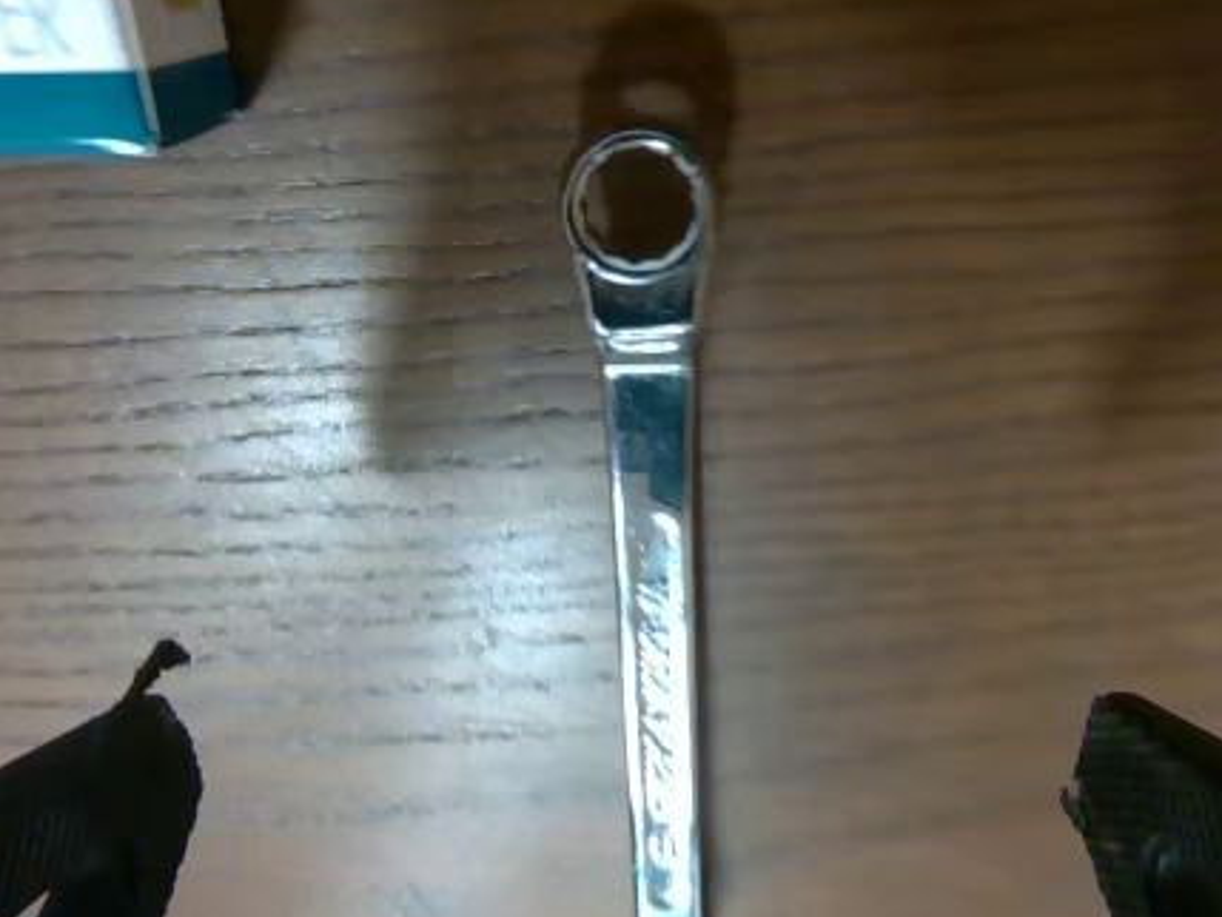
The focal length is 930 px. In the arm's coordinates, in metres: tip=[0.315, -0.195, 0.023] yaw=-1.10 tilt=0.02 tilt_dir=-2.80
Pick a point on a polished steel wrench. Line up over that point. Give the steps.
Polished steel wrench: at (645, 294)
Spot straight below the gripper: (627, 603)
Gap right in the image ≈ 0.001 m
Gap up in the image ≈ 0.044 m
Image right, in the arm's axes = (cos(yaw), sin(yaw)) = (cos(-1.10), sin(-1.10)) = (0.454, -0.891)
Image up, in the arm's axes = (-sin(yaw), cos(yaw)) = (0.891, 0.454)
Move = gap right * image right + gap up * image up = 0.001 * (0.454, -0.891) + 0.044 * (0.891, 0.454) = (0.040, 0.019) m
Target = tip + move = (0.315, -0.195) + (0.040, 0.019) = (0.355, -0.176) m
Distance to move = sqrt(0.040^2 + 0.019^2) = 0.044 m
Lined up before the move (within 0.02 m)? 0.044 >= 0.02, so no
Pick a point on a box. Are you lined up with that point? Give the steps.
Box: at (4, 41)
Spot straight below the gripper: (627, 603)
Gap right in the image ≈ -0.054 m
Gap up in the image ≈ 0.069 m
Image right, in the arm's axes = (cos(yaw), sin(yaw)) = (cos(-1.10), sin(-1.10)) = (0.454, -0.891)
Image up, in the arm's axes = (-sin(yaw), cos(yaw)) = (0.891, 0.454)
Move = gap right * image right + gap up * image up = -0.054 * (0.454, -0.891) + 0.069 * (0.891, 0.454) = (0.037, 0.079) m
Target = tip + move = (0.315, -0.195) + (0.037, 0.079) = (0.352, -0.116) m
Distance to move = sqrt(0.037^2 + 0.079^2) = 0.087 m
Lined up (within 0.02 m)? 0.087 >= 0.02, so no
